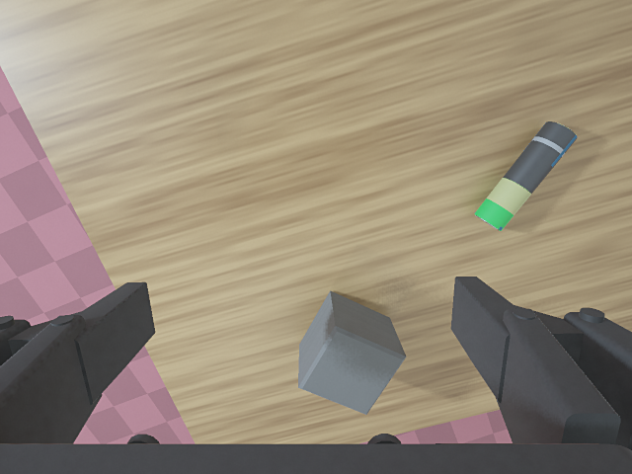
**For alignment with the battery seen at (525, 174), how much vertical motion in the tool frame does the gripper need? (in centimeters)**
3.6 centimetres up

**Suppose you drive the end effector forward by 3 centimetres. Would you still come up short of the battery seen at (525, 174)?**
yep

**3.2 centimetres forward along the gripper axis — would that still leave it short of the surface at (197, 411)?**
yep

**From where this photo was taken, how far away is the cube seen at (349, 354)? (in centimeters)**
approx. 15.7 centimetres

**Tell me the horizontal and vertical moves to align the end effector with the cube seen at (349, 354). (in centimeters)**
1.9 centimetres to the right / 3.9 centimetres down

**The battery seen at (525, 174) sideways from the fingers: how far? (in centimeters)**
9.5 centimetres to the right

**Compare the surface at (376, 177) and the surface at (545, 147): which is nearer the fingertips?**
the surface at (376, 177)

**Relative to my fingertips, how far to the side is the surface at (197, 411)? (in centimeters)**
6.6 centimetres to the left

